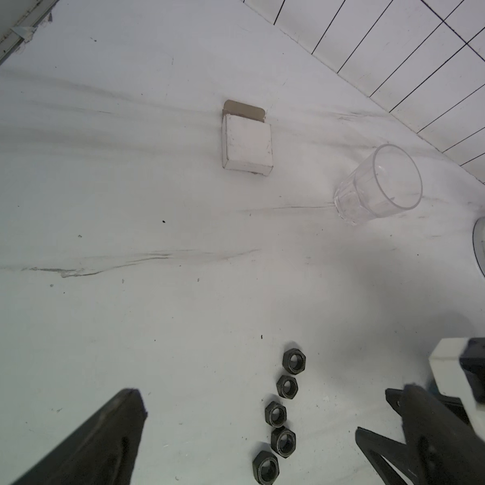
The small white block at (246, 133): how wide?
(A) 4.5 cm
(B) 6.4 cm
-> (B)
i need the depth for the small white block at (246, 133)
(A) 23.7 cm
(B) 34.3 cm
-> (B)
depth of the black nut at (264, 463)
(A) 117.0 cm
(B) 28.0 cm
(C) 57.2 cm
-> (B)
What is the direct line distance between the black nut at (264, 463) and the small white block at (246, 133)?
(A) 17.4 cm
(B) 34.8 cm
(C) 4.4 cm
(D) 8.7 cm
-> (B)
